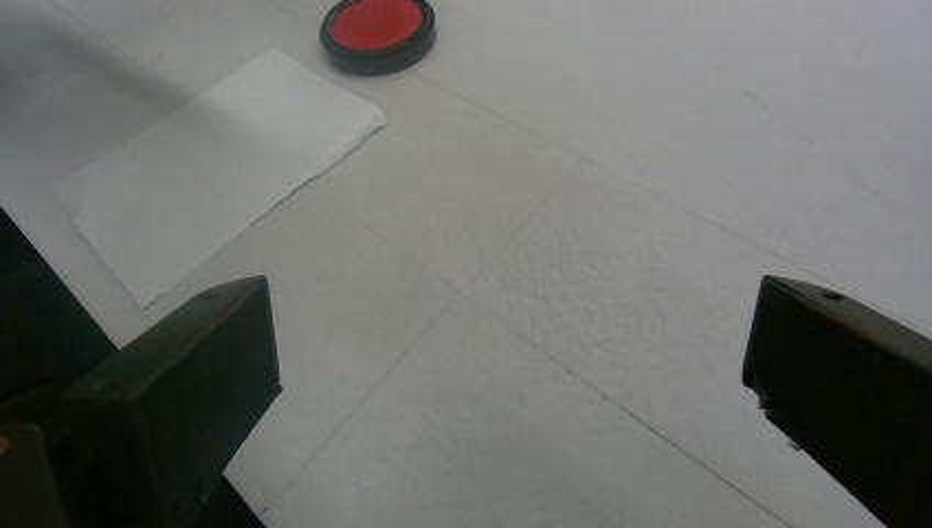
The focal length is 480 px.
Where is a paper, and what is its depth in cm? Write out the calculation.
Pixel: (163, 201)
Endpoints: (97, 249), (324, 79)
Apparent span = sqrt((324 - 97)**2 + (249 - 79)**2) = 284 px
Actual span ~ 14.6 cm
Depth = focal length * actual span / apparent span = 480 * 14.6 / 284 = 24.7 cm
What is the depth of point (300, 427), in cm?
17.7
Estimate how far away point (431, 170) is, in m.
0.235
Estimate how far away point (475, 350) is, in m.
0.186
